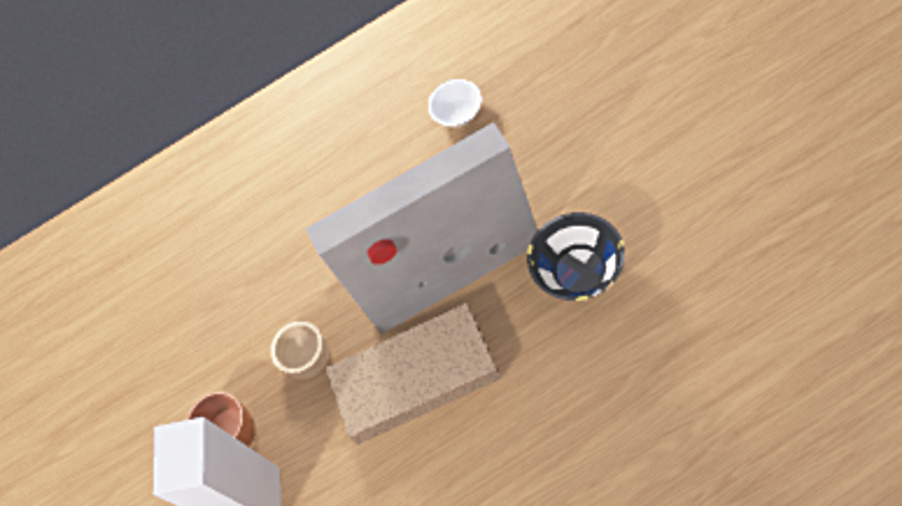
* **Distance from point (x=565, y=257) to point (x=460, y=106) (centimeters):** 25
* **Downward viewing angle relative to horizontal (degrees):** 61
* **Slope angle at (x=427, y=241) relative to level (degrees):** 90
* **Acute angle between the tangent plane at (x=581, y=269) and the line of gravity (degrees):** 90
